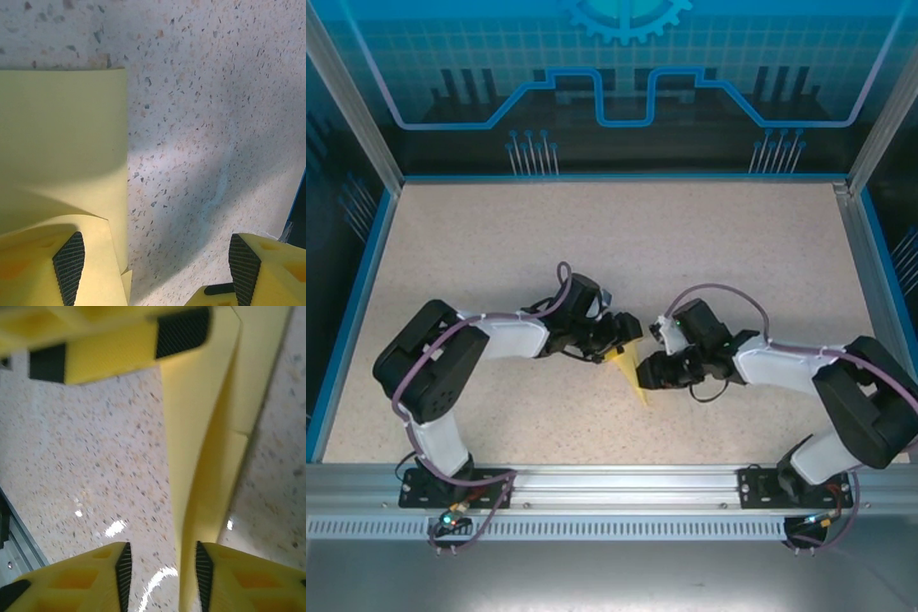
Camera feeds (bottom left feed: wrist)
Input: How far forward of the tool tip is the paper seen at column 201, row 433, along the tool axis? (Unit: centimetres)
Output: 4.0 cm
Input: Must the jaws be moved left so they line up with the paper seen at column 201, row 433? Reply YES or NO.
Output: NO
